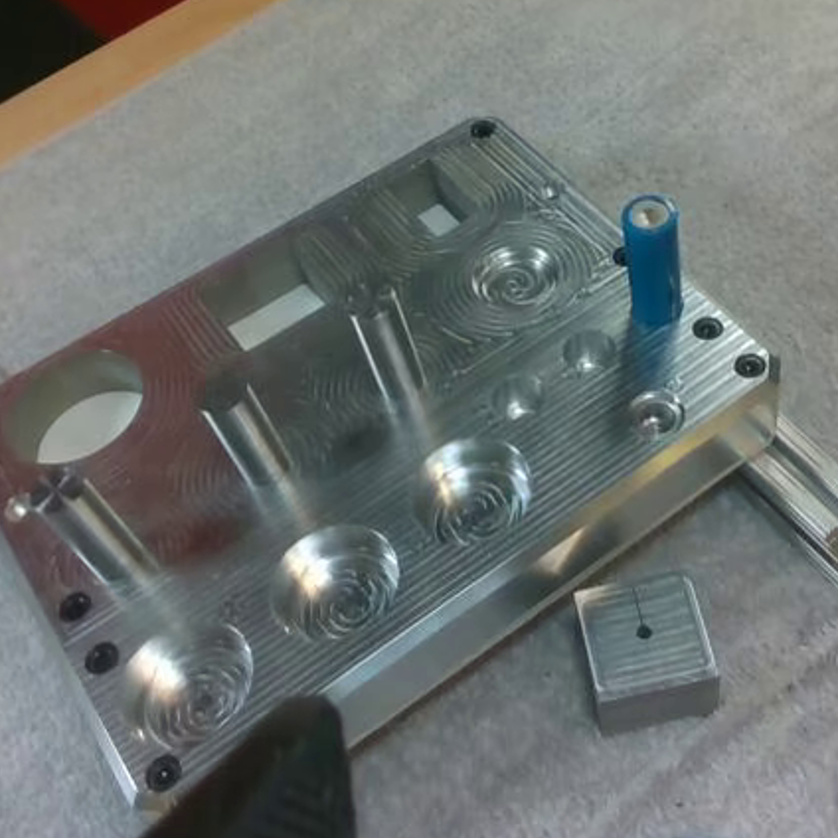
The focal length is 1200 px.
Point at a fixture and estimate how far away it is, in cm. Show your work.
Position in the image: (362, 481)
Edge pixels: (58, 642), (736, 324)
Size in the image = sqrt((736 - 58)**2 + (642 - 324)**2) = 749 px
Physical size ~ 24.4 cm
Depth = focal length * physical size / size in the image = 1200 * 24.4 / 749 = 39.1 cm
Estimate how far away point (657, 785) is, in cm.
38.5
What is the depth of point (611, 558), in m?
0.414
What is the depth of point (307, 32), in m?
0.639
